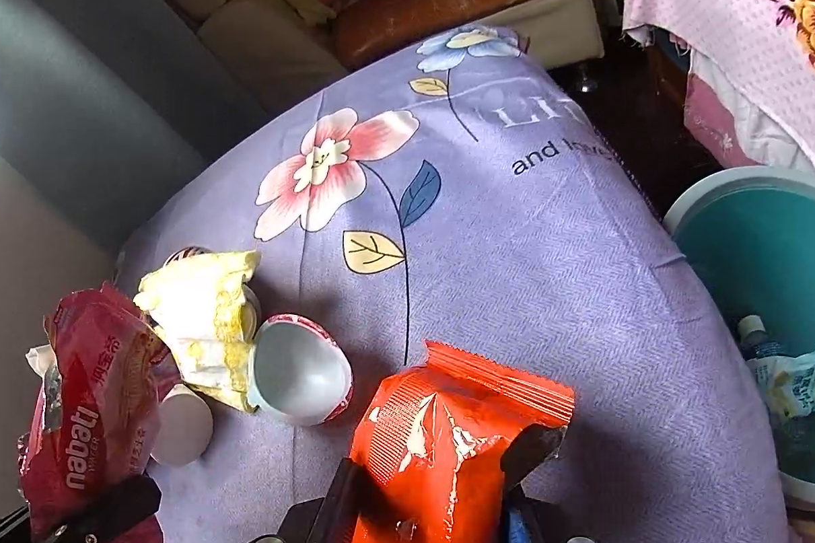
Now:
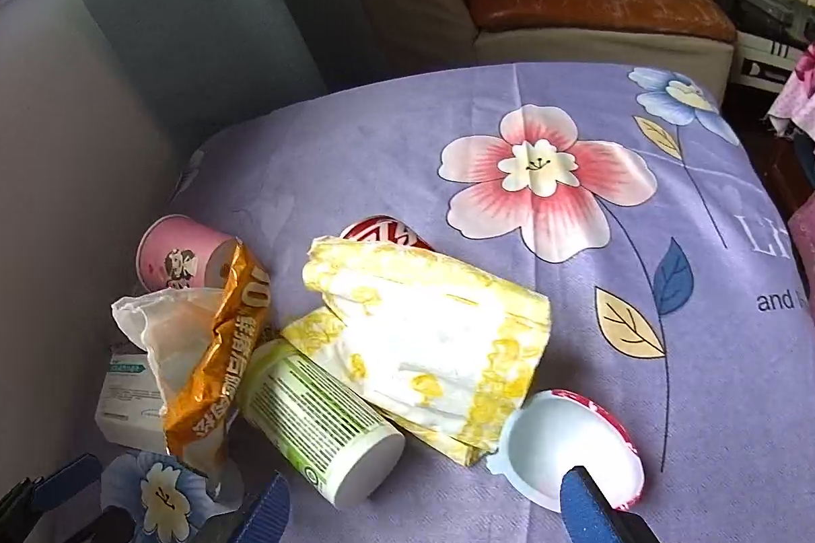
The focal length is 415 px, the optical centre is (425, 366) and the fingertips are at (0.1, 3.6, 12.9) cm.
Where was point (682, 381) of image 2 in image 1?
[424, 274]
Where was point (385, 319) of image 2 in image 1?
[166, 311]
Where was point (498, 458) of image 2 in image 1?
[251, 392]
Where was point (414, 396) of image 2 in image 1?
[192, 362]
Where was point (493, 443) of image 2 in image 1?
[249, 381]
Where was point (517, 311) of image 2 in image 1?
[229, 268]
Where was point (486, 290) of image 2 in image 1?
[215, 262]
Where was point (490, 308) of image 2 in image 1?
[214, 274]
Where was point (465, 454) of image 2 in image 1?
[240, 400]
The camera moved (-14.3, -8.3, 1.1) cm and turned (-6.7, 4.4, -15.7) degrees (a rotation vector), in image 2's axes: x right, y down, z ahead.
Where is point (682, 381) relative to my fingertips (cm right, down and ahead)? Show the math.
Match in image 1: (424, 274)
Lens distortion: too large to triangulate
Depth by eye ≈ 19.9 cm
Right of the camera ≈ 14.3 cm
Down from the camera ≈ 0.8 cm
Offset = (right, down, depth) - fingertips = (14.3, 0.8, 19.9) - (0.1, 3.6, 12.9) = (14.2, -2.8, 7.0) cm
Is that point where the fingertips would close? no
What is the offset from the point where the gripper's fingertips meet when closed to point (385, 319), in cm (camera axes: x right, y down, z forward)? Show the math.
Match in image 1: (166, 311)
Lens distortion: too large to triangulate
Depth by eye ≈ 19.2 cm
Right of the camera = (x - centre x) · depth / focal length = (385 - 425) · 19.2 / 415 = -1.9 cm
Down from the camera = (y - centre y) · depth / focal length = (319 - 366) · 19.2 / 415 = -2.2 cm
Offset = (right, down, depth) - fingertips = (-1.9, -2.2, 19.2) - (0.1, 3.6, 12.9) = (-2.0, -5.8, 6.3) cm
Is that point where the fingertips would close? no
